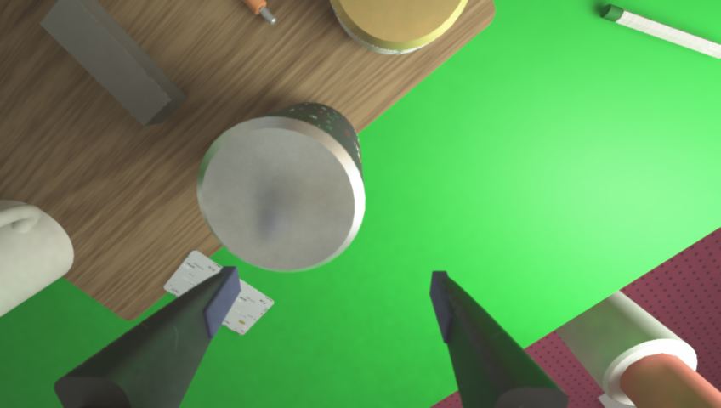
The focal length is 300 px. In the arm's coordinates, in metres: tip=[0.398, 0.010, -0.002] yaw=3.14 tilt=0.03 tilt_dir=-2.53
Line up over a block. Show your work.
Block: pixel (113, 59)
Going straight down, the gripper lands at: (338, 249)
Offset right in the picture: about -0.143 m
Offset up in the picture: about 0.084 m
Picture right, in the arm's axes = (cos(yaw), sin(yaw)) = (cos(3.14), sin(3.14)) = (-1.000, 0.002)
Picture up, in the arm's axes = (-sin(yaw), cos(yaw)) = (-0.002, -1.000)
Move = offset right * picture right + offset up * picture up = -0.143 * (-1.000, 0.002) + 0.084 * (-0.002, -1.000) = (0.143, -0.084) m
Target = tip + move = (0.398, 0.010) + (0.143, -0.084) = (0.541, -0.074) m
Length of the move = sqrt(0.143^2 + (-0.084)^2) = 0.166 m
Lined up before the move (within 0.02 m)? 0.166 >= 0.02, so no
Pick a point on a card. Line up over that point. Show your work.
Card: pixel (244, 304)
Going straight down, the gripper lands at: (338, 249)
Offset right in the picture: about -0.095 m
Offset up in the picture: about -0.122 m
Picture right, in the arm's axes = (cos(yaw), sin(yaw)) = (cos(3.14), sin(3.14)) = (-1.000, 0.002)
Picture up, in the arm's axes = (-sin(yaw), cos(yaw)) = (-0.002, -1.000)
Move = offset right * picture right + offset up * picture up = -0.095 * (-1.000, 0.002) + (-0.122) * (-0.002, -1.000) = (0.095, 0.122) m
Target = tip + move = (0.398, 0.010) + (0.095, 0.122) = (0.493, 0.132) m
Length of the move = sqrt(0.095^2 + 0.122^2) = 0.155 m
Lined up before the move (within 0.02 m)? 0.155 >= 0.02, so no
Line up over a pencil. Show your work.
Pencil: pixel (661, 30)
Going straight down, the gripper lands at: (338, 249)
Offset right in the picture: about 0.210 m
Offset up in the picture: about 0.107 m
Picture right, in the arm's axes = (cos(yaw), sin(yaw)) = (cos(3.14), sin(3.14)) = (-1.000, 0.002)
Picture up, in the arm's axes = (-sin(yaw), cos(yaw)) = (-0.002, -1.000)
Move = offset right * picture right + offset up * picture up = 0.210 * (-1.000, 0.002) + 0.107 * (-0.002, -1.000) = (-0.210, -0.107) m
Target = tip + move = (0.398, 0.010) + (-0.210, -0.107) = (0.188, -0.097) m
Length of the move = sqrt((-0.210)^2 + (-0.107)^2) = 0.236 m
Lined up before the move (within 0.02 m)? 0.236 >= 0.02, so no
